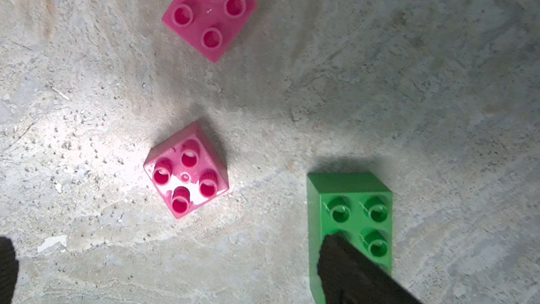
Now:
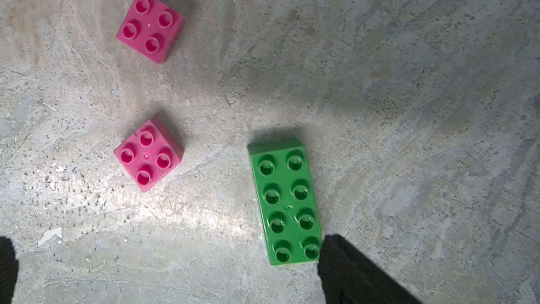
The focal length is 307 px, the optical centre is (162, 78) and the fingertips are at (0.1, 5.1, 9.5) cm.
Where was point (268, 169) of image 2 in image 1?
[343, 215]
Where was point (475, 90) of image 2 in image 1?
out of view
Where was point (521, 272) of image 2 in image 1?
out of view
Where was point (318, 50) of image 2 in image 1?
[422, 69]
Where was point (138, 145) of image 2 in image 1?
[175, 163]
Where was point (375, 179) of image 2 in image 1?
[459, 232]
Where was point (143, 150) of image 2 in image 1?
[182, 170]
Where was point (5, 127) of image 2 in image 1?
[3, 112]
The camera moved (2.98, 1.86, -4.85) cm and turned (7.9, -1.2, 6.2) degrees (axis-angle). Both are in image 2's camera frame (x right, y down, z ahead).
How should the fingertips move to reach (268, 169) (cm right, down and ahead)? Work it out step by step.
In image 1: (343, 215)
Lens distortion: small
With the camera's turn undone = (343, 215) rotated by (-7.9, 1.2, -6.2) degrees = (383, 248)
Parallax in x = 383 - 268 = 115 px
Pixels from centre = 383 - 162 = 221 px
Depth = (focal length * move right - pixels from centre * move ahead) / parallax = (307 * 2.98 - 221 * (-4.85)) / 115 = (914.86 - (-1071.85)) / 115 = 1986.71 / 115 = 17.3 cm
Right of the camera ~ 6.0 cm
Down from the camera ~ 4.7 cm
Offset = (right, down, depth) - fingertips = (6.0, 4.7, 17.3) - (0.1, 5.1, 9.5) = (5.9, -0.4, 7.8) cm
Would closing now pinch that exact spot? no
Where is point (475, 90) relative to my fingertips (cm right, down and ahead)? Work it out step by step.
In image 1: out of view, so can't triangulate
Depth ~ 18.2 cm
Right of the camera = (x - centre x) * depth / focal length = (475 - 162) * 18.2 / 307 = 18.6 cm
Down from the camera = (y - centre y) * depth / focal length = (90 - 78) * 18.2 / 307 = 0.7 cm
Offset = (right, down, depth) - fingertips = (18.6, 0.7, 18.2) - (0.1, 5.1, 9.5) = (18.5, -4.4, 8.7) cm
Would closing now pinch that exact spot? no
